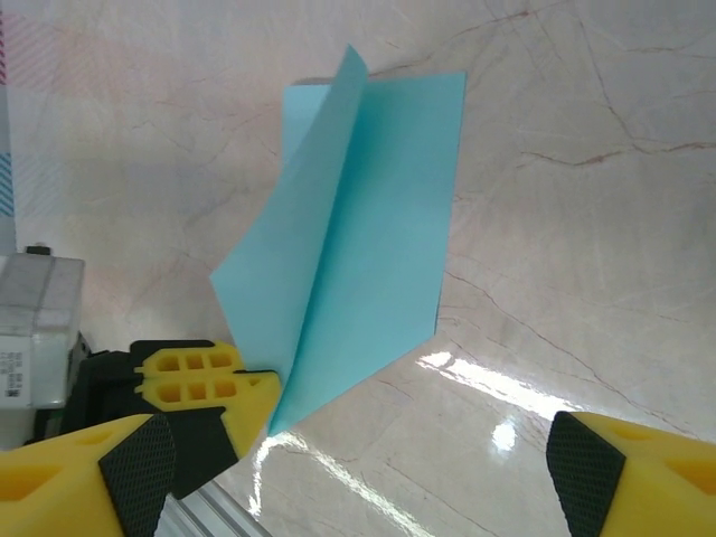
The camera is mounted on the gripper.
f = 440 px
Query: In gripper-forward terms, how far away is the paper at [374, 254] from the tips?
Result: 4.3 in along the approach axis.
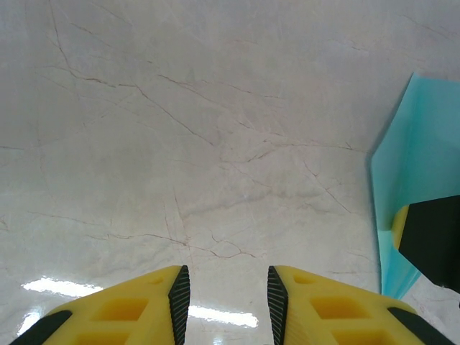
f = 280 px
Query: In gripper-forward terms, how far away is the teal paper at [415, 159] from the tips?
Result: 6.3 in along the approach axis.
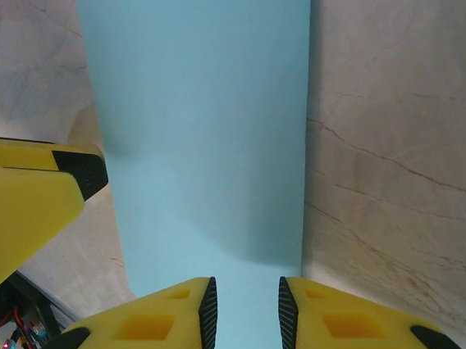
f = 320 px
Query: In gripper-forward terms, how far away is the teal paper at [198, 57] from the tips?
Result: 1.3 in along the approach axis.
